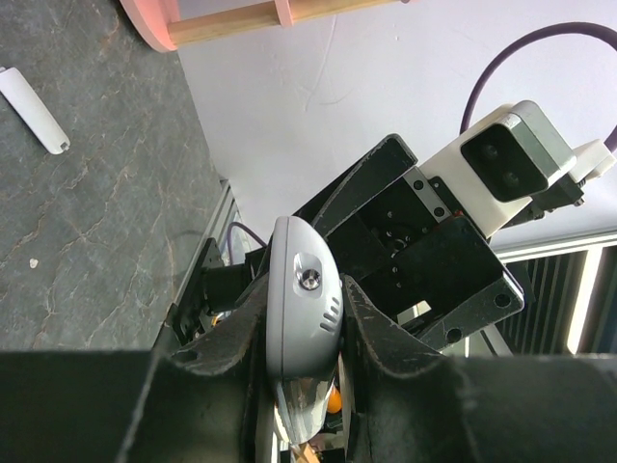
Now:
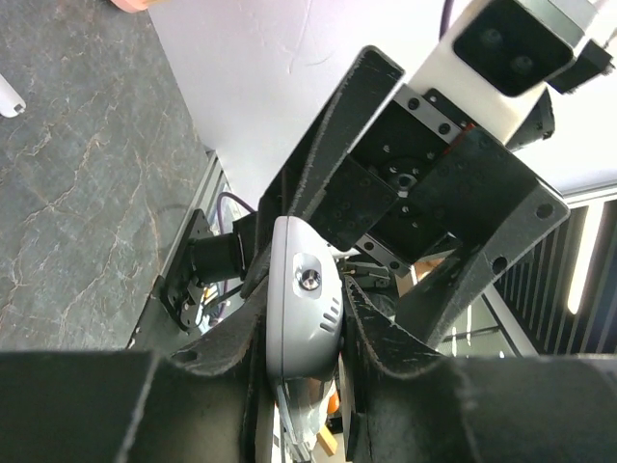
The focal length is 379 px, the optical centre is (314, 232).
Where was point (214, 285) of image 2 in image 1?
[223, 314]
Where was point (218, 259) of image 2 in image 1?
[229, 289]
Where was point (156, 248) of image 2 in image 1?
[171, 276]
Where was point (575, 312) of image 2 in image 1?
[574, 348]
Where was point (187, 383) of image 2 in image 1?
on the gripper
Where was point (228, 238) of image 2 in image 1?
[240, 269]
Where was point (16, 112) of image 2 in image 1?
[62, 149]
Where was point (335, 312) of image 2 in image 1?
moved
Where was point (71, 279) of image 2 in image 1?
[96, 307]
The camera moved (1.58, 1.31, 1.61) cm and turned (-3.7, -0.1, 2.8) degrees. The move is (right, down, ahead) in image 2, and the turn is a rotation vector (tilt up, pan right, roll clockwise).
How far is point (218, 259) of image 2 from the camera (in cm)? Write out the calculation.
In image 1: (229, 289)
Lens distortion: small
With the camera's turn undone = (229, 289) rotated by (3.7, 0.1, -2.8) degrees = (233, 268)
Disparity in x = 233 - 218 = 15 px
Pixels from centre = 233 - 314 = -81 px
Depth = (focal length * move right - pixels from centre * move ahead) / disparity = (379 * 1.58 - (-81) * 1.61) / 15 = (598.82 - (-130.41)) / 15 = 729.23 / 15 = 48.6 cm
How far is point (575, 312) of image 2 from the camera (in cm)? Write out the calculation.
In image 1: (574, 348)
Lens distortion: small
With the camera's turn undone = (574, 348) rotated by (3.7, 0.1, -2.8) degrees = (575, 309)
Disparity in y = 309 - 312 = -3 px, too small to triangulate
Estimated depth ≈ 283.9 cm
